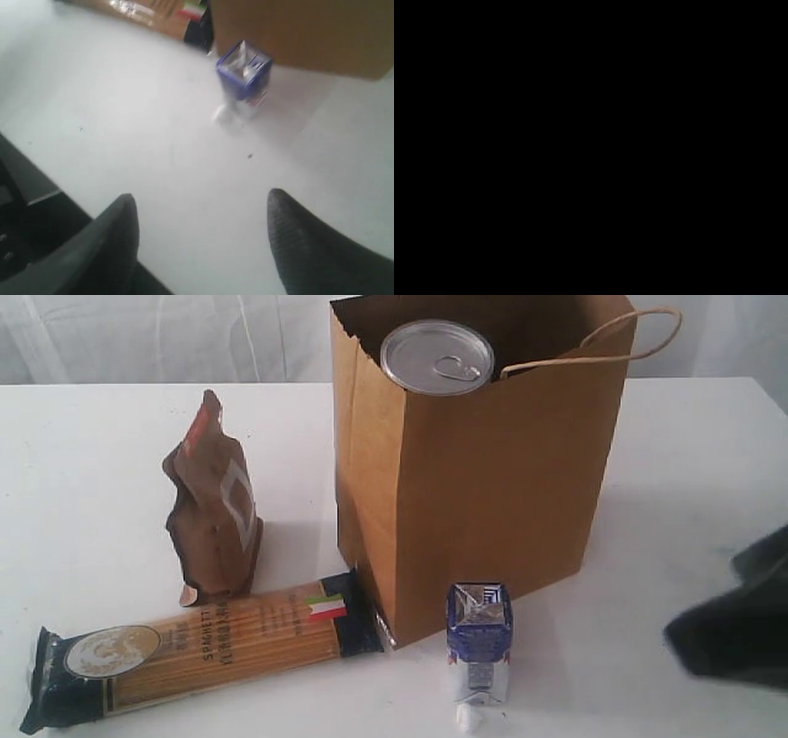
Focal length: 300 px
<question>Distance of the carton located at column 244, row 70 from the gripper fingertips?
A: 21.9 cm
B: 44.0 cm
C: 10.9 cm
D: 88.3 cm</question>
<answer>A</answer>
